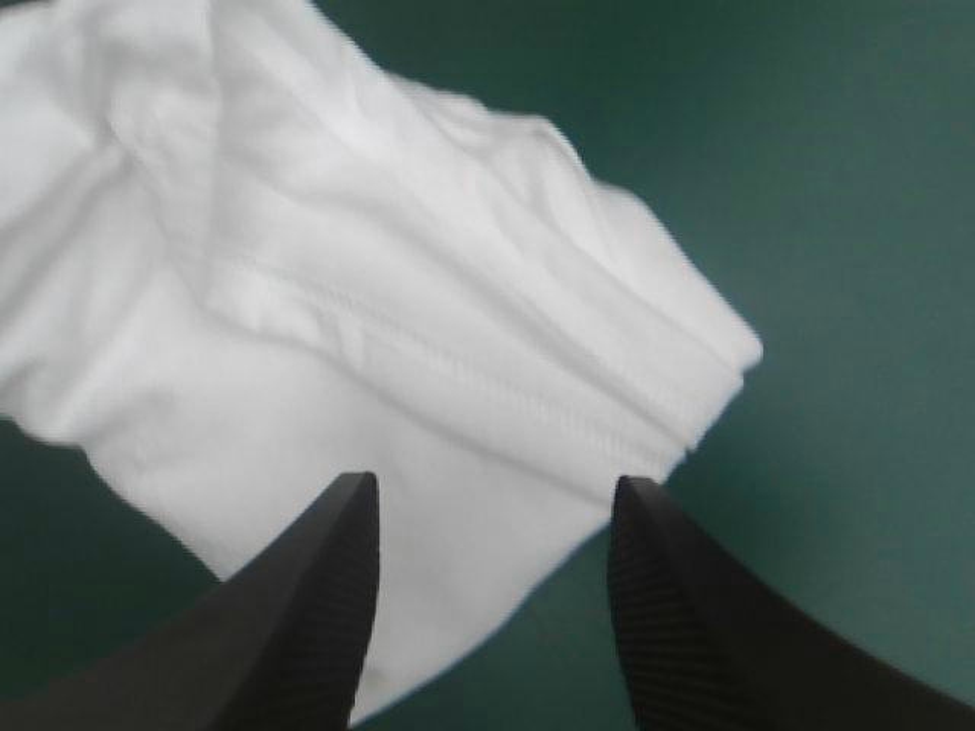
Q1. Can you confirm the jaws are lined up with the T-shirt at (352,320) to within 20 mm? Answer yes or no.
A1. no

Q2. Distance the end effector must still advance to draw level with the T-shirt at (352,320)?
A2. 101 mm

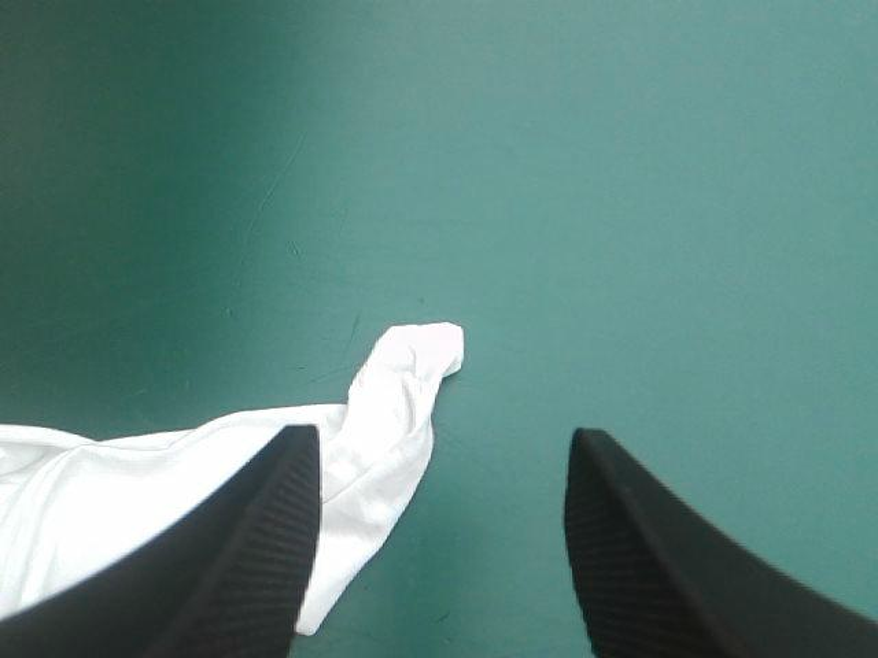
Q3. Can you confirm the jaws are lined up with the T-shirt at (410,359) to within 50 mm? Answer yes or no.
A3. no

Q4. Distance the end effector must still advance to draw level with the T-shirt at (410,359)?
A4. 215 mm

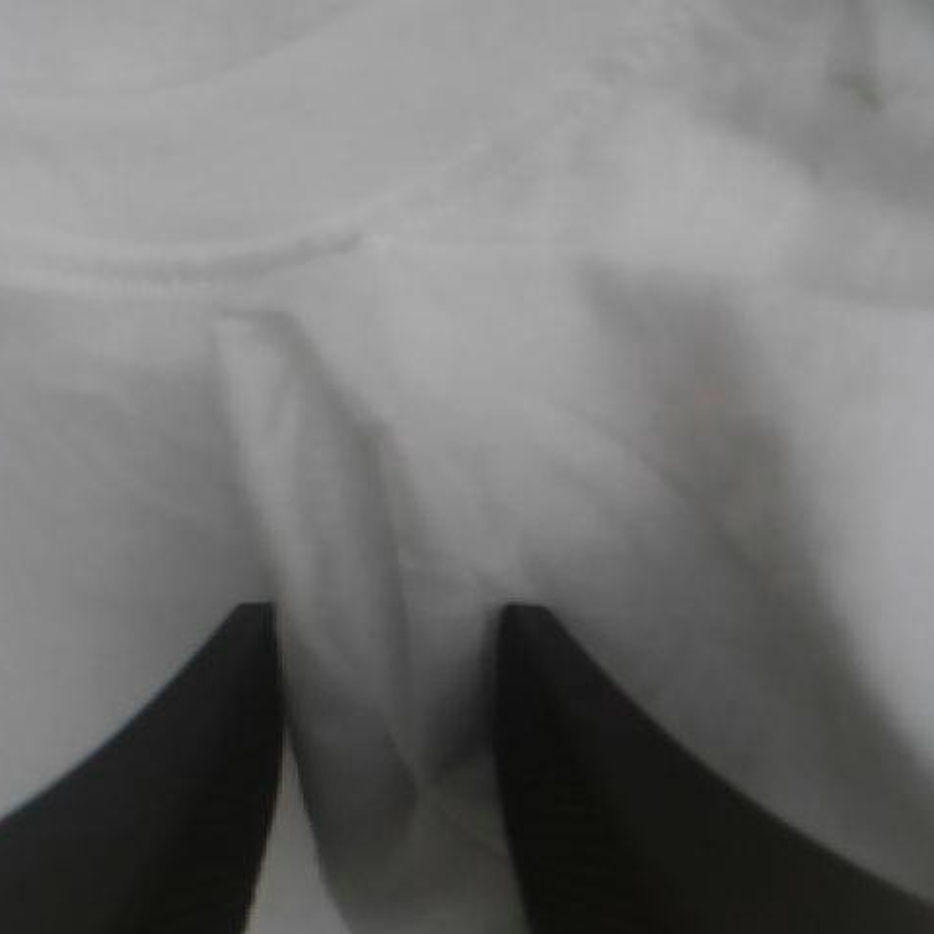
Q5. Distance the end effector must still advance to draw level with the T-shirt at (55,487)?
A5. 18 mm

